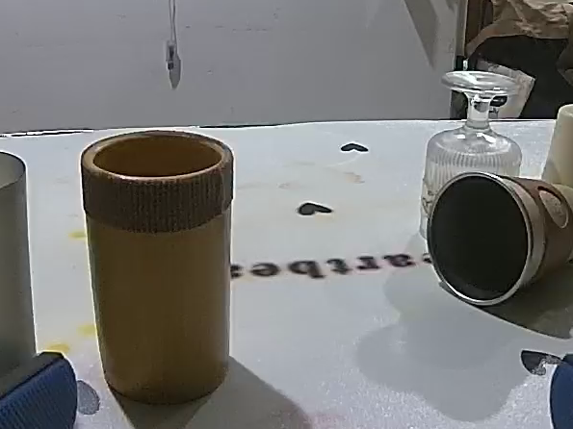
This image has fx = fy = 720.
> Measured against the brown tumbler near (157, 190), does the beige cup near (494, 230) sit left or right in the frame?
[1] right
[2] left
[1]
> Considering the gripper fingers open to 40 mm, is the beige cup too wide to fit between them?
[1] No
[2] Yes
[2]
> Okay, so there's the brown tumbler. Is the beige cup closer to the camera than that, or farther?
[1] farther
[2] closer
[1]
